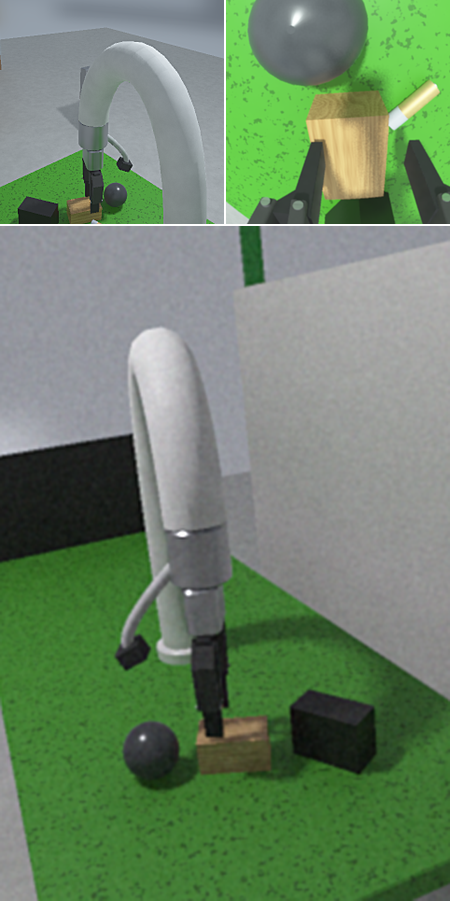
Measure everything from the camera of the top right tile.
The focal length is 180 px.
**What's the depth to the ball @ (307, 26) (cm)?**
Approximately 6.5 centimeters.

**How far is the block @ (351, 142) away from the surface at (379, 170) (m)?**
Approximately 0.034 meters.

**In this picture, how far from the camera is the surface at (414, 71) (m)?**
Approximately 0.137 meters.

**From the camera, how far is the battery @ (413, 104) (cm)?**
Approximately 13.6 centimeters.

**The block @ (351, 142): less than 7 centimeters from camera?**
No.

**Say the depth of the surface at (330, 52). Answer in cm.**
Approximately 7.4 centimeters.

